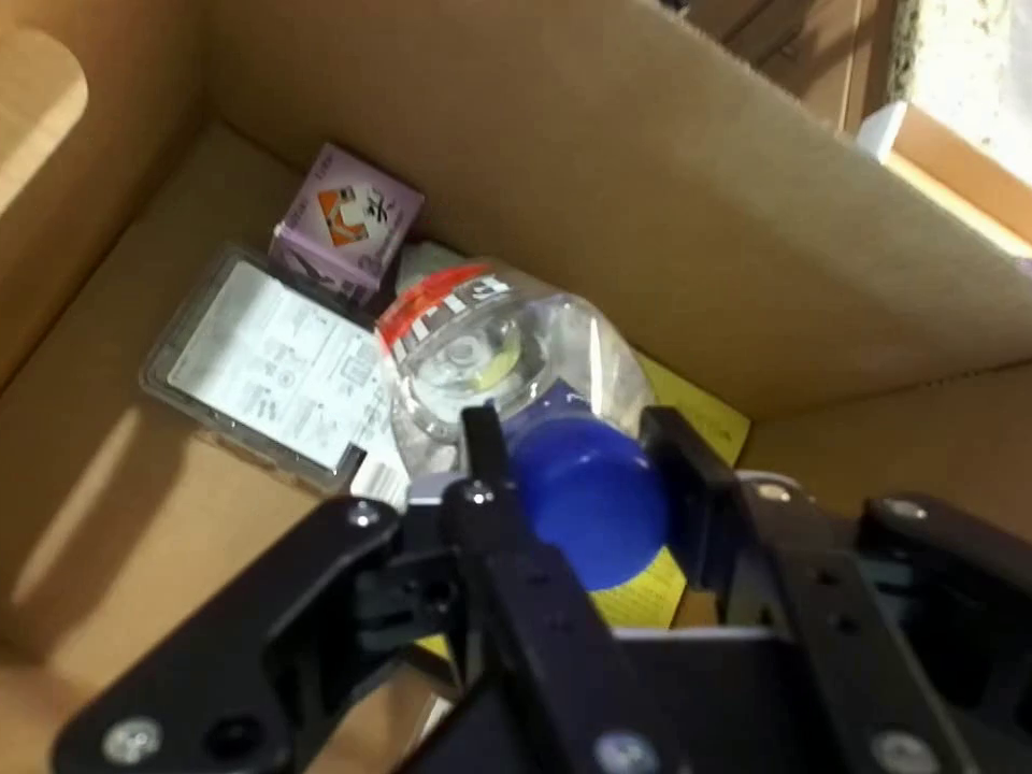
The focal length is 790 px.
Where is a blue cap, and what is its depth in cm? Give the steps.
Location: (590, 492)
Opposite edges: (554, 418), (633, 577)
Span in the image = √((633 - 554)² + (577 - 418)²) = 178 px
Physical span ≈ 3.5 cm
Depth = focal length × physical span / span in the image = 790 × 3.5 / 178 = 15.5 cm
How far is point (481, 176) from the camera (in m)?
0.39
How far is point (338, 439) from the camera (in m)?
0.44
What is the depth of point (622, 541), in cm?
15.4
